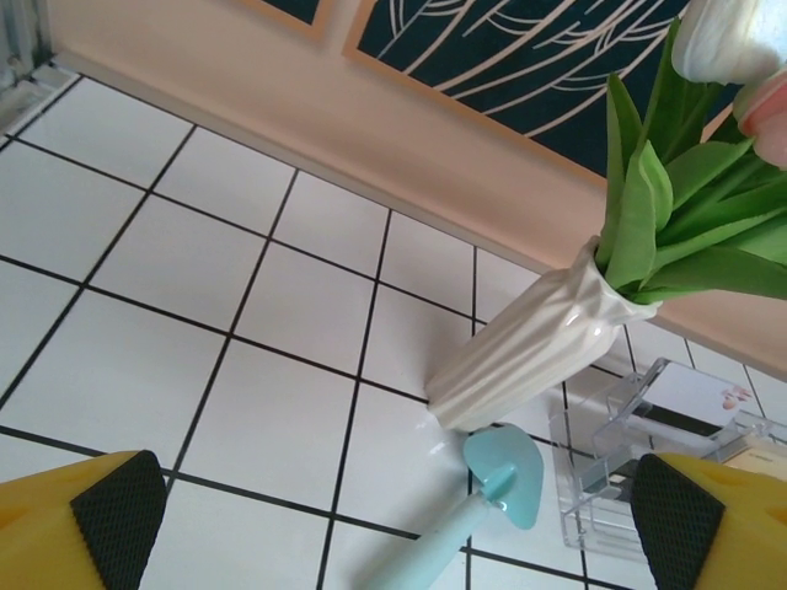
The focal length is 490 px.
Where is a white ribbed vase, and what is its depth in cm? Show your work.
Position in the image: (529, 344)
Edges: (506, 307), (563, 379)
Apparent size = √((563 − 506)² + (379 − 307)²) = 92 px
Real size ≈ 5.6 cm
Depth = focal length × real size / apparent size = 490 × 5.6 / 92 = 29.8 cm
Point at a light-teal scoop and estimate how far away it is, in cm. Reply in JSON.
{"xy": [492, 486], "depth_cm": 33.9}
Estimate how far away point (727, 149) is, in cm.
16.1
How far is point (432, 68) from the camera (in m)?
0.427
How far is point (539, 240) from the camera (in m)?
0.551
